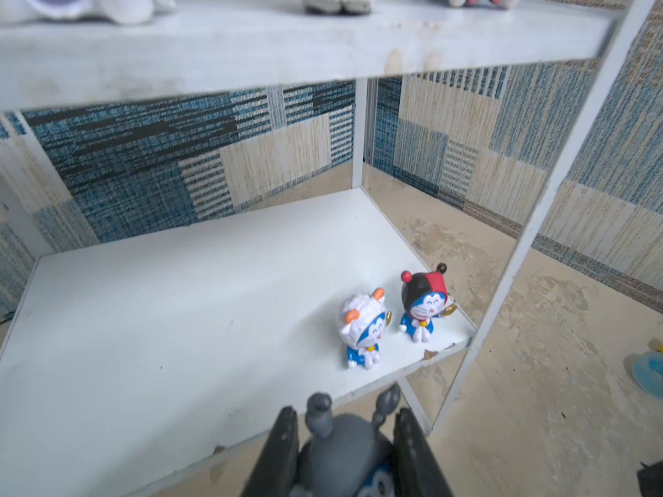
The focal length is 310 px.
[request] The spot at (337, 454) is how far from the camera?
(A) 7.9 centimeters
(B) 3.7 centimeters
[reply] (A)
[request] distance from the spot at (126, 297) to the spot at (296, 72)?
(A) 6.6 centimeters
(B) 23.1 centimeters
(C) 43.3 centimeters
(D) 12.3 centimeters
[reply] (B)
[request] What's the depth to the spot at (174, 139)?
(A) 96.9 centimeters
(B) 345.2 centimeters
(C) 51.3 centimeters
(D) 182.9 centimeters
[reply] (C)
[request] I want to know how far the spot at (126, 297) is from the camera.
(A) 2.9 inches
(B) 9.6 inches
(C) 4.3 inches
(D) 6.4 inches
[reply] (B)
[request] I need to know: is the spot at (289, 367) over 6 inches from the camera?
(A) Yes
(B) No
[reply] (A)
